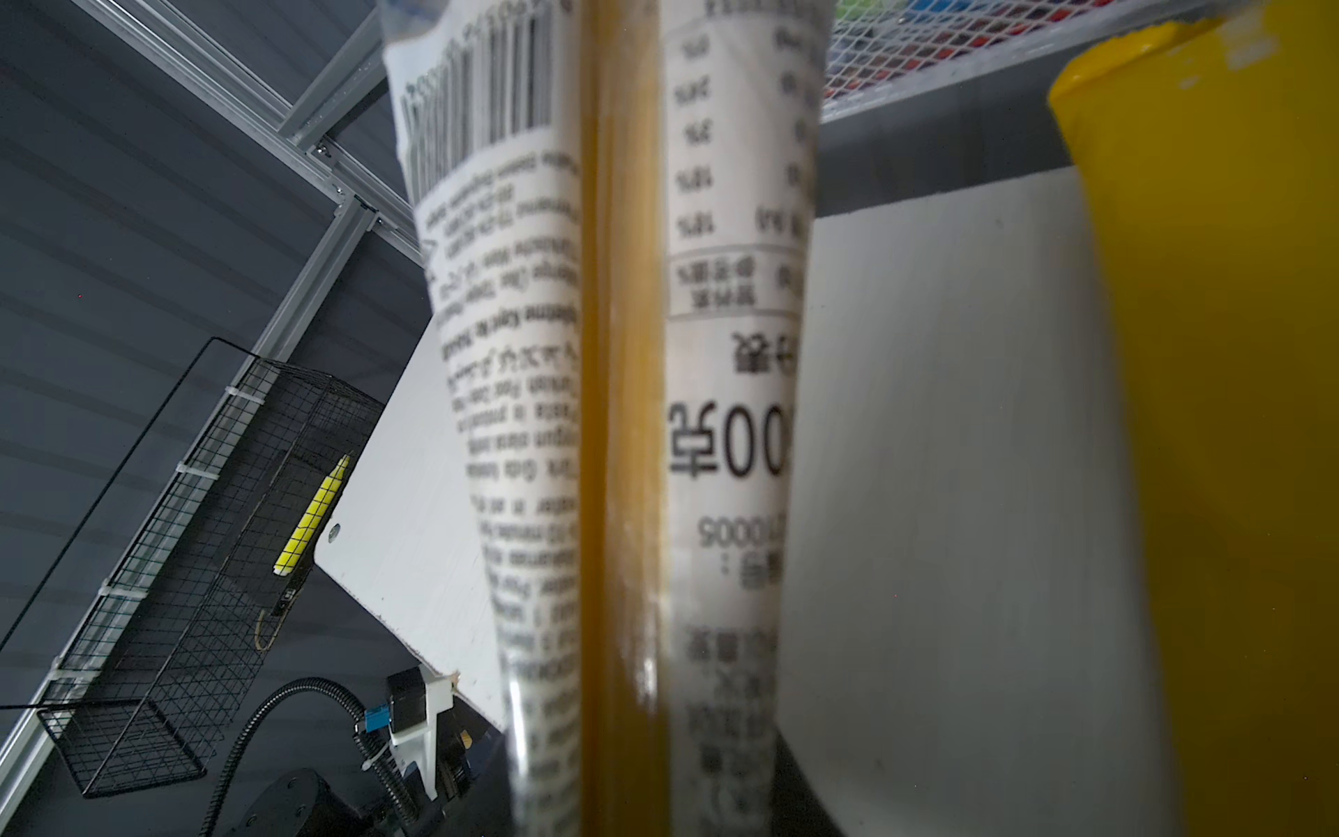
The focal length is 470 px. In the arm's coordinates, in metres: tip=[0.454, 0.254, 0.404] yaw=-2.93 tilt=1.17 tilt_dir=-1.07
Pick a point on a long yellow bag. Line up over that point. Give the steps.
Long yellow bag: at (1192, 111)
Spot straight below the gripper: (740, 699)
Error right in the picture ≈ 0.123 m
Error up in the picture ≈ 0.084 m
Picture right, in the arm's axes = (cos(yaw), sin(yaw)) = (cos(-2.93), sin(-2.93)) = (-0.978, -0.210)
Picture up, in the arm's axes = (-sin(yaw), cos(yaw)) = (0.210, -0.978)
Move = error right · picture right + error up · picture up = 0.123 · (-0.978, -0.210) + 0.084 · (0.210, -0.978) = (-0.103, -0.108) m
New position = tip + move = (0.454, 0.254) + (-0.103, -0.108) = (0.351, 0.146) m
Distance to move = √((-0.103)² + (-0.108)²) = 0.149 m
Lined up before moving (within 0.02 m)? 0.149 ≥ 0.02, so no
